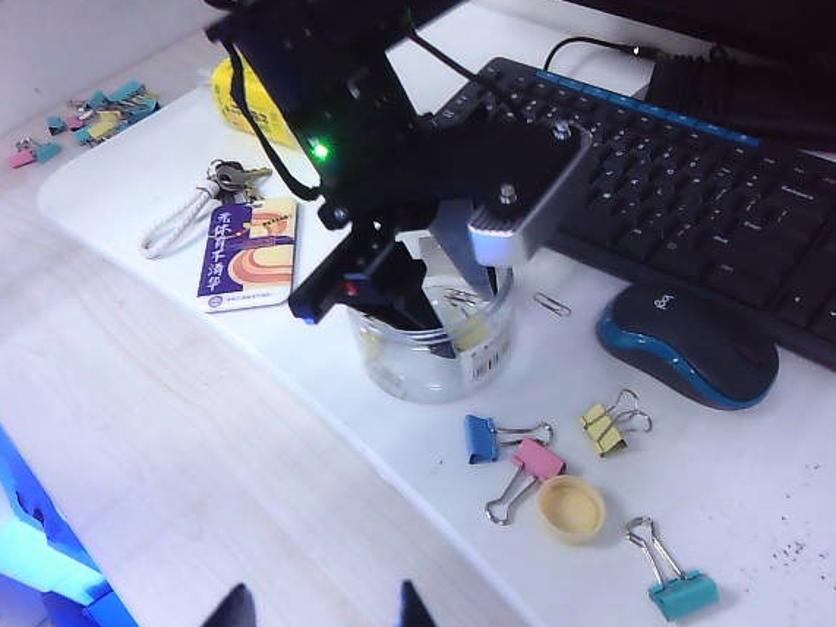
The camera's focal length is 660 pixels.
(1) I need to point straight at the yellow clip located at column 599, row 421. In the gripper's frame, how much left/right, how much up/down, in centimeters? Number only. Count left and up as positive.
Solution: (-11.8, -15.1)
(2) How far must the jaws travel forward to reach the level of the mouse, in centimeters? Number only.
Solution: 24.3
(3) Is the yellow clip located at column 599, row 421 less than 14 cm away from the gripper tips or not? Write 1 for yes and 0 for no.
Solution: 0
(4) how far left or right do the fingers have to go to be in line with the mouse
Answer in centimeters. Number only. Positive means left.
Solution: -17.0
